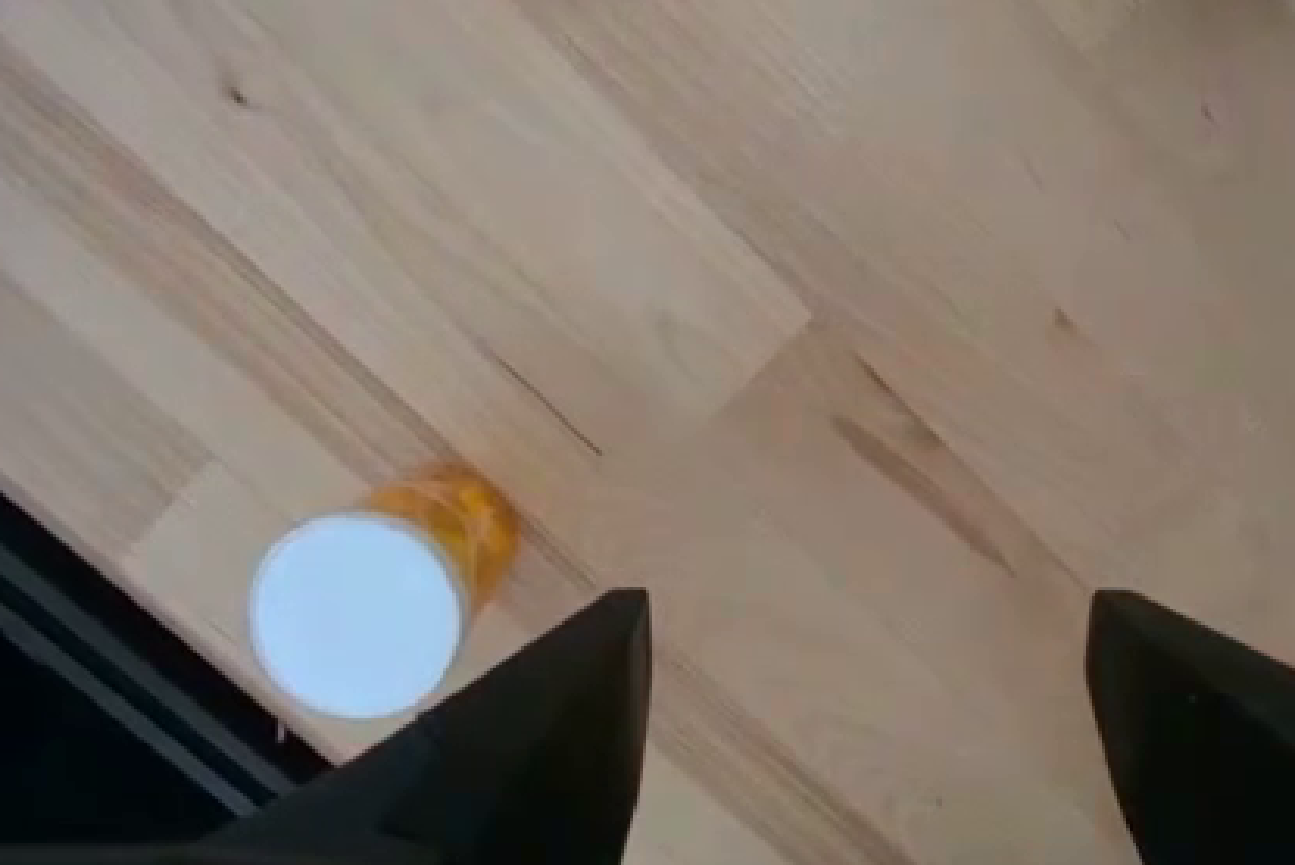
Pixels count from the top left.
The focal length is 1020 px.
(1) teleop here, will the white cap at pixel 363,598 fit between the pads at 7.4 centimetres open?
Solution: yes
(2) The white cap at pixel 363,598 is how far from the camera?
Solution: roughly 21.3 centimetres
